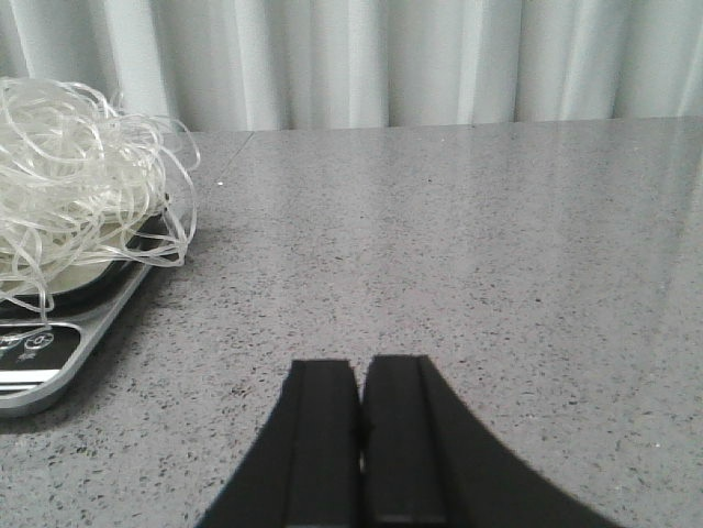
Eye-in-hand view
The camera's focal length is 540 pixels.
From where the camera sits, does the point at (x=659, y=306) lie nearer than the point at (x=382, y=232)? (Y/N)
Y.
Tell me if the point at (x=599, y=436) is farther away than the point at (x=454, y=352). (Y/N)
N.
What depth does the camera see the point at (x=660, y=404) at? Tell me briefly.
Looks like 23.2 cm.
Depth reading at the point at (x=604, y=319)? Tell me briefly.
Approximately 28.9 cm.
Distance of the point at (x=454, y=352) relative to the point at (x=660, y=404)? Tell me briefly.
Looks like 8.9 cm.
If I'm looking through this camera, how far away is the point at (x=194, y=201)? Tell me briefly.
Maybe 46.8 cm.
